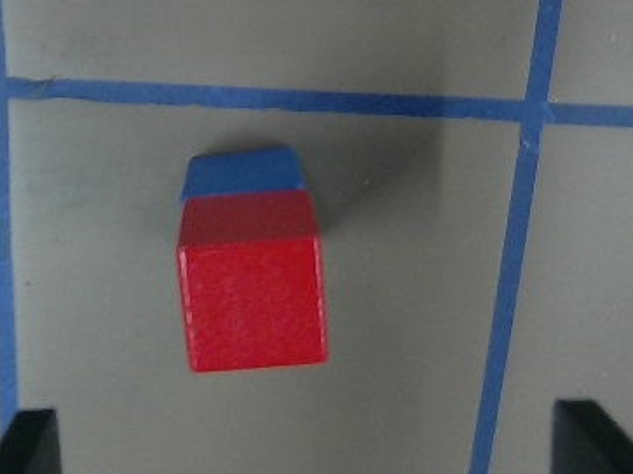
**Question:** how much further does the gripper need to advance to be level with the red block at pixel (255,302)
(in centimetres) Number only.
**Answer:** 11.6

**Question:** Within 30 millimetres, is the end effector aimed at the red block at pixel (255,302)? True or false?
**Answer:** true

